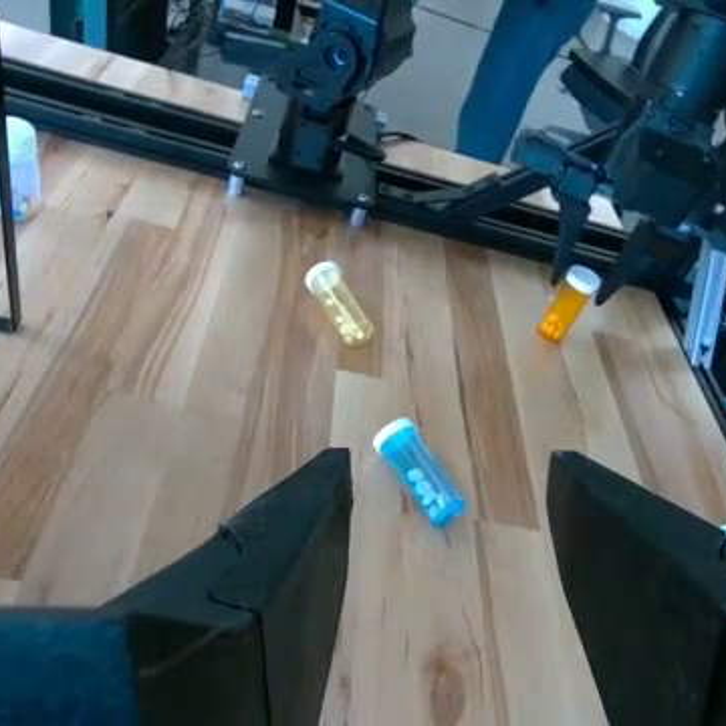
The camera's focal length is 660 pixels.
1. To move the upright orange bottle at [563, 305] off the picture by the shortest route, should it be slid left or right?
Right.
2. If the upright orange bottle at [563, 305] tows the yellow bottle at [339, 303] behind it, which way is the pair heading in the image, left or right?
Right.
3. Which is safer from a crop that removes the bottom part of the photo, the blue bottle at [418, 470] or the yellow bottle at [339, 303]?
The yellow bottle.
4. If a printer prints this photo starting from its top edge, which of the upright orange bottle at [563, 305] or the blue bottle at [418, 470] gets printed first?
The upright orange bottle.
